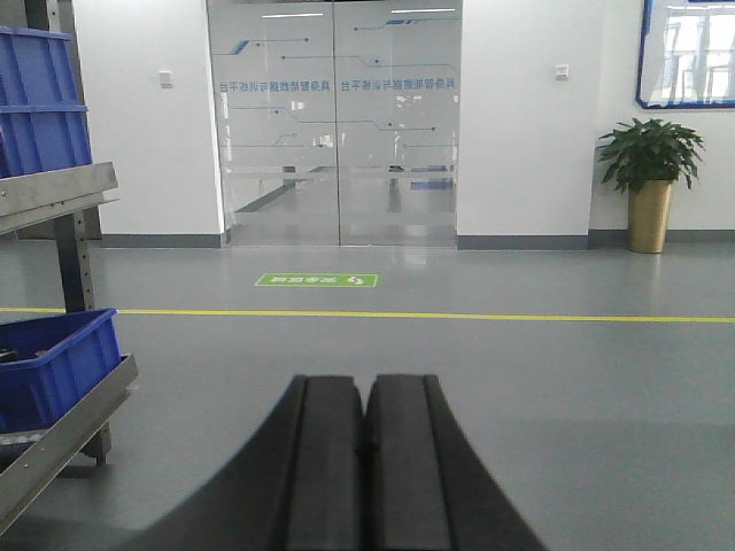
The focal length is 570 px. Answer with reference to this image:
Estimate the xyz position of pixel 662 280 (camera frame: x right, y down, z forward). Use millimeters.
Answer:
(1900, 192, 3526)

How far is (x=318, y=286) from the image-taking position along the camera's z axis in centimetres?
351.9

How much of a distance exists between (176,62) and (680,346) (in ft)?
12.470

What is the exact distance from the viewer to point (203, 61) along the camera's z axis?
4315 mm

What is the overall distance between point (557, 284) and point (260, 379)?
80.18 inches

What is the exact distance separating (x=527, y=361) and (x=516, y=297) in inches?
34.30

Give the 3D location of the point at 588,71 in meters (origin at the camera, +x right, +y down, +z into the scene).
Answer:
(1.677, -1.271, 4.086)

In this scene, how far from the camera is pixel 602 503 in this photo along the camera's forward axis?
154.3 cm

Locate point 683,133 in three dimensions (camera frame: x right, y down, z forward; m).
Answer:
(2.336, -0.820, 4.049)

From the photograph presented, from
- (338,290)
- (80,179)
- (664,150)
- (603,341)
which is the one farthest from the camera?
(664,150)

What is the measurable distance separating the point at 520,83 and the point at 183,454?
346.5 cm

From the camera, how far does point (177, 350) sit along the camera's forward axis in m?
2.607

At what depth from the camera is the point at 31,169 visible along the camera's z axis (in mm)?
1260

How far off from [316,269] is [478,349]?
162.2 centimetres

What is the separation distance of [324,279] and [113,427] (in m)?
1.856

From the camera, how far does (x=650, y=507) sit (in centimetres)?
151.8

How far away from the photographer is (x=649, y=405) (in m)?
2.039

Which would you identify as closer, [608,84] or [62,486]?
[62,486]

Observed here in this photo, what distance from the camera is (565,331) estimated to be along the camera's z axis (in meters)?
2.742

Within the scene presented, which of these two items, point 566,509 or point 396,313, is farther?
point 396,313

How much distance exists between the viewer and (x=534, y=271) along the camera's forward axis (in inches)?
147.72

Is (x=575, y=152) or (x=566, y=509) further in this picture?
(x=575, y=152)

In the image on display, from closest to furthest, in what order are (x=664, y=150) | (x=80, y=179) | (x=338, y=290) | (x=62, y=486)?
(x=80, y=179) → (x=62, y=486) → (x=338, y=290) → (x=664, y=150)
